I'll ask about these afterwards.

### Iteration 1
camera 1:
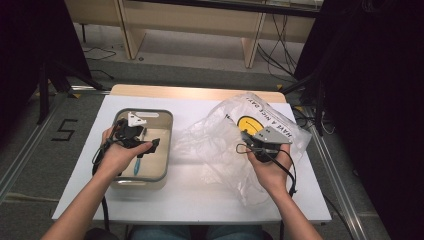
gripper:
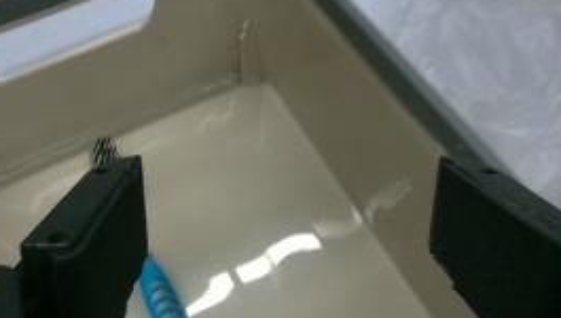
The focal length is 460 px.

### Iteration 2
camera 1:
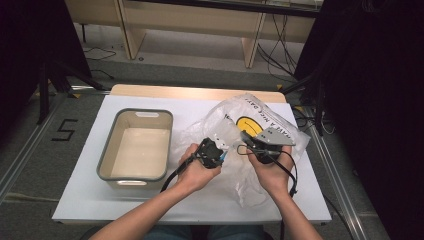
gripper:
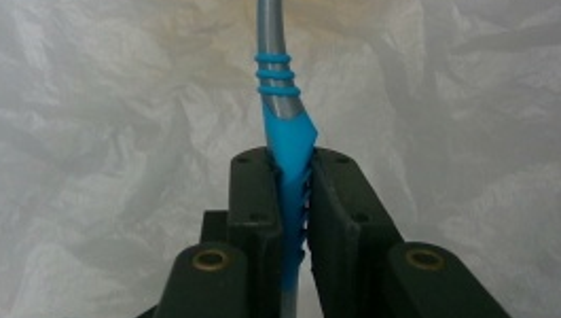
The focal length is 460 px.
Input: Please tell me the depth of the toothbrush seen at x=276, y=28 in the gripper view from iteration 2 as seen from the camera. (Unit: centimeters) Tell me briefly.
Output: About 9.4 cm from the camera.
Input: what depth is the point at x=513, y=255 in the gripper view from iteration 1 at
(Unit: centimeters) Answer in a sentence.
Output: I'd say 8.0 cm.
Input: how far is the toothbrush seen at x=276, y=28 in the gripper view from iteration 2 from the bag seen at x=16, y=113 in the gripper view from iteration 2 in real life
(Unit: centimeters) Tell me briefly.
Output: Best guess: 13.8 cm.
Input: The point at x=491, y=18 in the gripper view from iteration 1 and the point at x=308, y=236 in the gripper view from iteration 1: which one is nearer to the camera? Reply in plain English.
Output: The point at x=308, y=236 in the gripper view from iteration 1, I think.
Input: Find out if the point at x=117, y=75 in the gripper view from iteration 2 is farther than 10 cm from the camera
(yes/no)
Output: Yes
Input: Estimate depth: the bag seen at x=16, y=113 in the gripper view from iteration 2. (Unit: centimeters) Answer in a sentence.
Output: The camera is 18.0 cm from the bag seen at x=16, y=113 in the gripper view from iteration 2.
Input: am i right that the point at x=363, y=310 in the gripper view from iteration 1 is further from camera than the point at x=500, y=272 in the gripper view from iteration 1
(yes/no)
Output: Yes
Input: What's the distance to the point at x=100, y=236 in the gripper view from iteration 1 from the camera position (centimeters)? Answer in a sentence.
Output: The depth is 7.4 cm.
